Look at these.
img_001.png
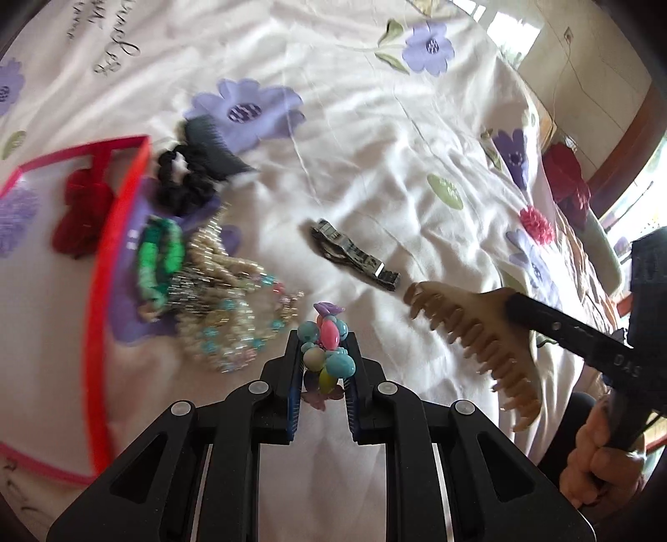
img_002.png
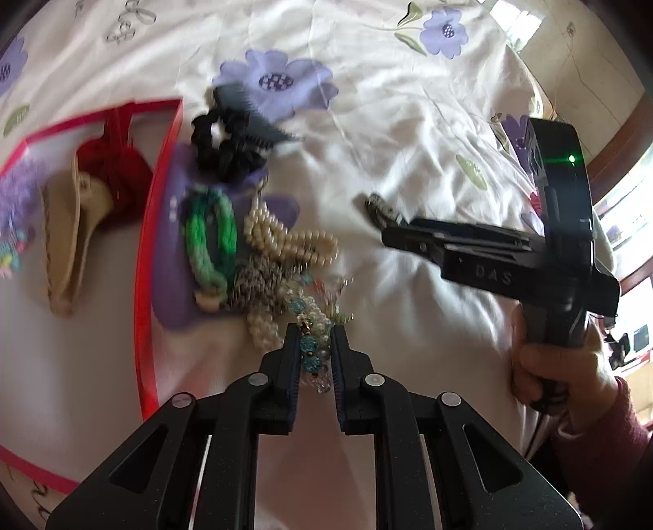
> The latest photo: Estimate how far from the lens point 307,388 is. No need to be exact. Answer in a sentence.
The camera sees point 307,388 at a depth of 0.12 m.
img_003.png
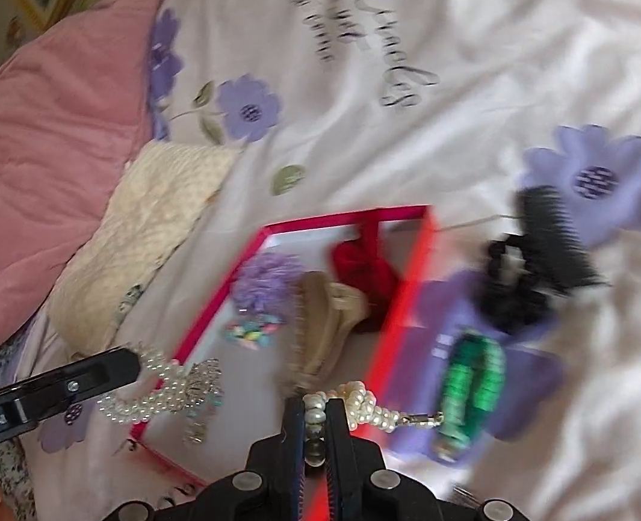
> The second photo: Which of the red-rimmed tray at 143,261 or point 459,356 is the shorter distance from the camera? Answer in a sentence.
When the red-rimmed tray at 143,261 and point 459,356 are compared by distance to the camera, the closer is the red-rimmed tray at 143,261.
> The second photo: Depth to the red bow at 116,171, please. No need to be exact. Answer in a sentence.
The camera sees the red bow at 116,171 at a depth of 0.12 m.
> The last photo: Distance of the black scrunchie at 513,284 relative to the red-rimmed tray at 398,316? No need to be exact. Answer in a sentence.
The vector from the red-rimmed tray at 398,316 to the black scrunchie at 513,284 has a length of 0.09 m.
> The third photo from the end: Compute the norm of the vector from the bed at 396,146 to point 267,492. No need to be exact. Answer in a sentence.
The actual distance between the bed at 396,146 and point 267,492 is close to 0.41 m.
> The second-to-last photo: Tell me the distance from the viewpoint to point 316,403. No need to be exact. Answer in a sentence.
Point 316,403 appears at a camera distance of 0.12 m.
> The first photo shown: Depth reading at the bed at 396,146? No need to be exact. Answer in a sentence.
The range from the camera to the bed at 396,146 is 0.33 m.
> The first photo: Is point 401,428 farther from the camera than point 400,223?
nope
